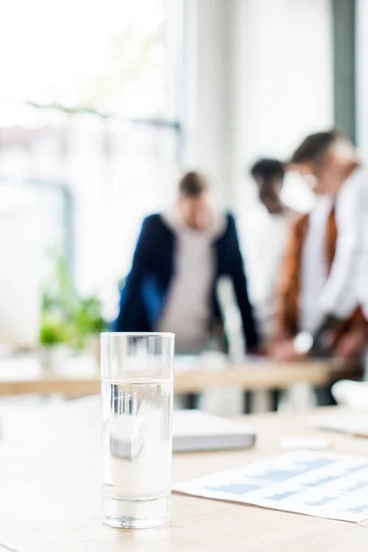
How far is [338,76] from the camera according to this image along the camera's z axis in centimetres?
466

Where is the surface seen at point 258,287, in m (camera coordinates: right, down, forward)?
(0.33, 0.05, 3.65)

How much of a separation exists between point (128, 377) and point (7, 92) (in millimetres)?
4063

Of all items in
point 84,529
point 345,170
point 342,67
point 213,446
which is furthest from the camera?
point 342,67

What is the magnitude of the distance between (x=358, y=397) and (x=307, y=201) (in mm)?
2901

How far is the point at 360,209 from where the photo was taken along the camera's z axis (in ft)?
9.36

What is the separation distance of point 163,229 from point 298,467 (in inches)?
86.9

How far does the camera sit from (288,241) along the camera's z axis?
3268 mm

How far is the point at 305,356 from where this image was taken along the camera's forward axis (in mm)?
3162

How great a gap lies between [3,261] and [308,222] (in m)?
1.16

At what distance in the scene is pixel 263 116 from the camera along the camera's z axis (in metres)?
4.91

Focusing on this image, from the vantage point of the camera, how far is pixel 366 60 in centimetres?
443

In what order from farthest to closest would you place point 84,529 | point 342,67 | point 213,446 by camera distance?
point 342,67, point 213,446, point 84,529

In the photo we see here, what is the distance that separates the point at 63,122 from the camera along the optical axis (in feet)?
15.7

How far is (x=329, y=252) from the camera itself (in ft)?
10.3

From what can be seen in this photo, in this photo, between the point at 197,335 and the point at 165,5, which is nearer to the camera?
the point at 197,335

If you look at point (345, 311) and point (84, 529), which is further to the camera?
point (345, 311)

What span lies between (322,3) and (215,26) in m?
0.69

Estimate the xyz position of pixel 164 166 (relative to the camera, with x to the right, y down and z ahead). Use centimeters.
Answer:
(-12, -68, 511)

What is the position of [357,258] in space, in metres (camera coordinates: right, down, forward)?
(0.60, -0.06, 2.88)

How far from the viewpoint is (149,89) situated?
16.5 ft

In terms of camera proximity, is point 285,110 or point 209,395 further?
point 285,110

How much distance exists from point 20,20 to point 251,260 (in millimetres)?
1935
